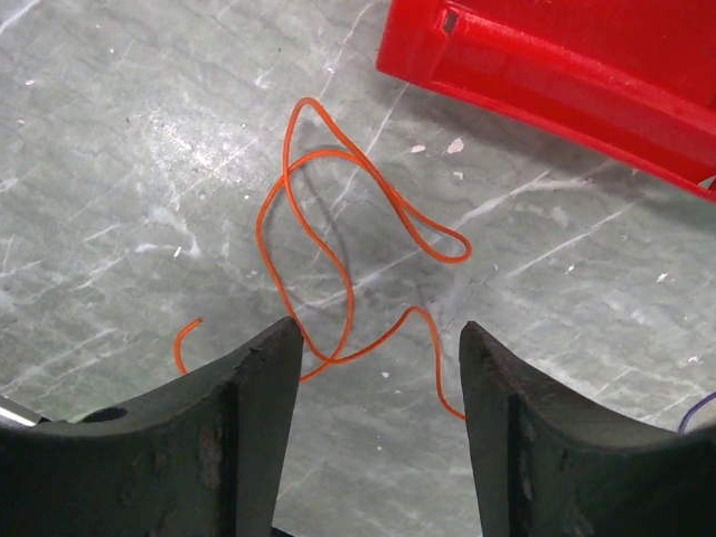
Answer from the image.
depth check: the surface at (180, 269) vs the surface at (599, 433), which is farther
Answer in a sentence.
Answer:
The more distant is the surface at (180, 269).
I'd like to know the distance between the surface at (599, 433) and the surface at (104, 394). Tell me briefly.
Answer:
Straight line: 8.7 inches.
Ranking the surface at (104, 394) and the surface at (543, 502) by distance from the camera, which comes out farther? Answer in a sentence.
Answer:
The surface at (104, 394) is further.
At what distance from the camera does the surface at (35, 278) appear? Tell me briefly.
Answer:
7.9 inches.
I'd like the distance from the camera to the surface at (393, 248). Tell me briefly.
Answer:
Close to 7.3 inches.
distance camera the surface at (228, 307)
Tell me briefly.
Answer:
Somewhere near 7.9 inches.
